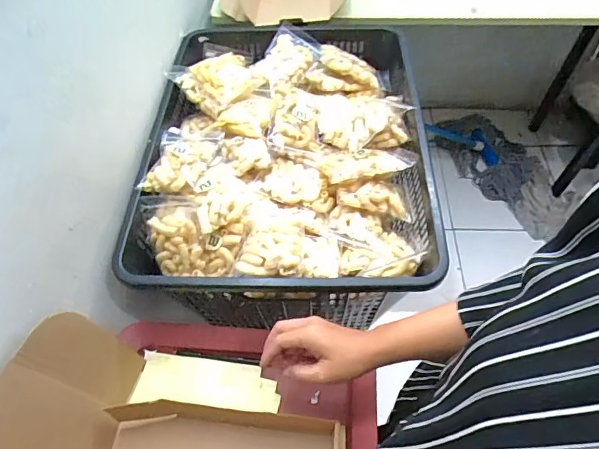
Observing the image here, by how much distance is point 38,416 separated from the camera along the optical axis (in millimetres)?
435

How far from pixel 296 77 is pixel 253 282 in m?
0.48

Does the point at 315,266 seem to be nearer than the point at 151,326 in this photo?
Yes

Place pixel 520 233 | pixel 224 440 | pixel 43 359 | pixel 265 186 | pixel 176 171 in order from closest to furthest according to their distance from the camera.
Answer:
pixel 43 359, pixel 224 440, pixel 176 171, pixel 265 186, pixel 520 233

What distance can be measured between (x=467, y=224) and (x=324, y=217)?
1.09 m

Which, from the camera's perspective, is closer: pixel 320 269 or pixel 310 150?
pixel 320 269

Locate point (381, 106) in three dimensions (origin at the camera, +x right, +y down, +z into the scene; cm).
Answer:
(13.6, -19.6, 70.6)

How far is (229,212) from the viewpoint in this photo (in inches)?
22.70

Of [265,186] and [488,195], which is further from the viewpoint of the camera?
[488,195]

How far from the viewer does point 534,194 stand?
1599 millimetres

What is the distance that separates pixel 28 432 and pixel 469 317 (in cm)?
44.9

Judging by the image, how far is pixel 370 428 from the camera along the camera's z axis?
1.791ft

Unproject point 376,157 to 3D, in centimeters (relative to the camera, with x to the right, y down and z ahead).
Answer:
(11.8, -10.2, 65.4)

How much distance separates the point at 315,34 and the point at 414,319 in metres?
0.62

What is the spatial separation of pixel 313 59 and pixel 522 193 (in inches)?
45.43

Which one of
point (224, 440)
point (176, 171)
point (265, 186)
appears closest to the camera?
point (224, 440)

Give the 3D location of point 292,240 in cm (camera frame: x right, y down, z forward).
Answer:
(-0.9, 2.1, 55.8)

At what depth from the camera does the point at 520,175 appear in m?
1.67

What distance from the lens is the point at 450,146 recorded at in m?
1.79

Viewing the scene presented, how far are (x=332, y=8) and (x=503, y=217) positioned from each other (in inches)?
38.22

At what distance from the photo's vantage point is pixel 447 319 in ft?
1.36

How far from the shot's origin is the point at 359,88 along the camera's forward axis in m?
0.81

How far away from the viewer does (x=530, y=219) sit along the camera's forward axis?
154.8cm
